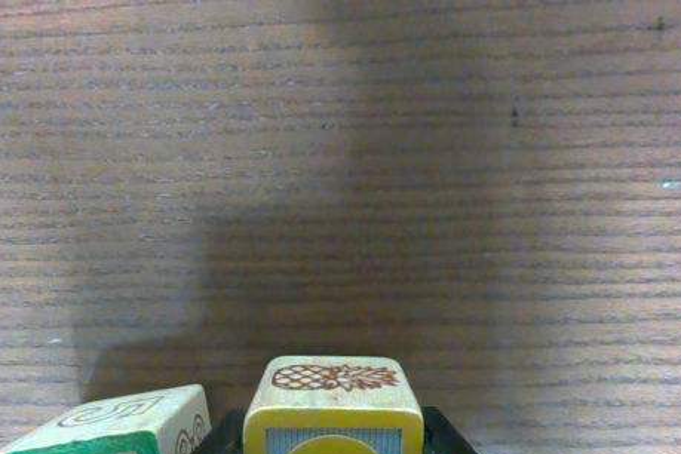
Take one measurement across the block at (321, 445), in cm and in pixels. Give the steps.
Actual size ≈ 2.9 cm
Edges: (244, 445), (422, 445)
Apparent size = 422 − 244 = 178 px
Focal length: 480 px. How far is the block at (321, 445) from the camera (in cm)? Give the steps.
Depth = focal length × actual size / apparent size = 480 × 2.9 / 178 = 7.8 cm
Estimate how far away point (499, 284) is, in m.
0.109
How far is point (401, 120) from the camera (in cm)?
10.9
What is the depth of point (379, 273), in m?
0.110
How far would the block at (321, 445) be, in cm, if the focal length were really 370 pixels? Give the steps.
Depth = focal length × actual size / apparent size = 370 × 2.9 / 178 = 6.0 cm
